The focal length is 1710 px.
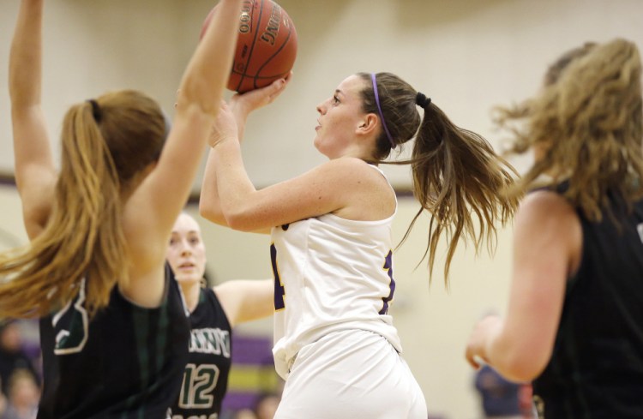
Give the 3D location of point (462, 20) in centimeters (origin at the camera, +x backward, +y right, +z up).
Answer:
(-2037, 168, 225)

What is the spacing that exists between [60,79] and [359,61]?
3.74 m

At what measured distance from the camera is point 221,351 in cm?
852

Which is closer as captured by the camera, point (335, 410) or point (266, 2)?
point (335, 410)

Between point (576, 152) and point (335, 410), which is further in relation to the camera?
point (335, 410)

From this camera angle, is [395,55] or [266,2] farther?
[395,55]

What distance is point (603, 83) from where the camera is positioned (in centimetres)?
433

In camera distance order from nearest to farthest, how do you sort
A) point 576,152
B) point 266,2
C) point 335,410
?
1. point 576,152
2. point 335,410
3. point 266,2

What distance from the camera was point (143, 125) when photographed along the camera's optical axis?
4.66m

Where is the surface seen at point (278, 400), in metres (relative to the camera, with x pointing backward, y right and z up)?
(-16.11, -0.41, -1.81)

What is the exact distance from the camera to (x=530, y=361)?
4172 millimetres

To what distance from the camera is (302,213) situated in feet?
21.0

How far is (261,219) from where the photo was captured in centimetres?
635

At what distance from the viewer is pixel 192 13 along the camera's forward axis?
2272cm

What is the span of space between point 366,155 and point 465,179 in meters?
0.49

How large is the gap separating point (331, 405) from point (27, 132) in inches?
61.7

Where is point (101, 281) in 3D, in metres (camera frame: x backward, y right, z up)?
(-4.41, -0.57, -0.19)

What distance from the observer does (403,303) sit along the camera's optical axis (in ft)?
64.5

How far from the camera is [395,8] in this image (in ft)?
68.6

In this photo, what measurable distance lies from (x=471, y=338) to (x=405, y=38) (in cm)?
1620

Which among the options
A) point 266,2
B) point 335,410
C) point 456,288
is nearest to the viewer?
point 335,410

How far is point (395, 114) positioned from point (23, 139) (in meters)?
2.37

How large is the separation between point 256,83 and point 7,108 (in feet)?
37.0
